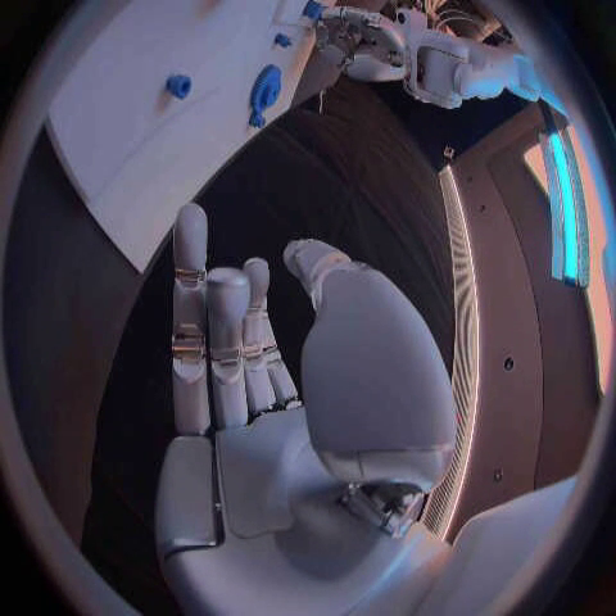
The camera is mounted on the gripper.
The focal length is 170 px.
nearest to cam (the point at (x=221, y=153)|the point at (x=199, y=135)):
the point at (x=199, y=135)
viewer distance to the point at (x=234, y=150):
213 millimeters
camera depth of the point at (x=225, y=136):
170 millimeters
camera-to-point at (x=202, y=194) distance:
204 millimeters
measured distance the point at (x=200, y=158) to the point at (x=221, y=153):
46 millimeters
the point at (x=200, y=158) vs the point at (x=194, y=137) farther:
the point at (x=200, y=158)
